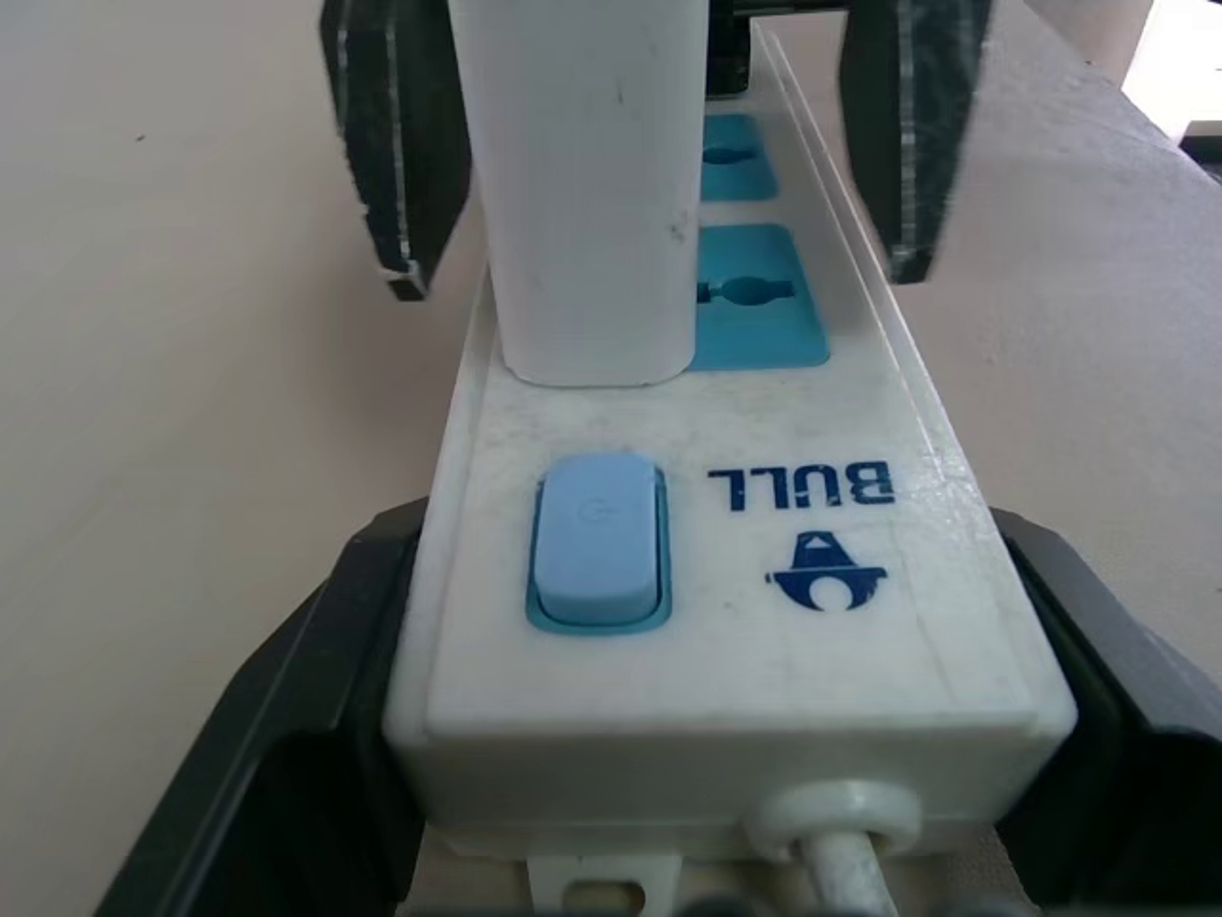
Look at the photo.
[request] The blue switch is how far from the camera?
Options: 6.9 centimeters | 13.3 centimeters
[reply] 6.9 centimeters
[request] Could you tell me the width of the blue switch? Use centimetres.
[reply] 1.3 centimeters
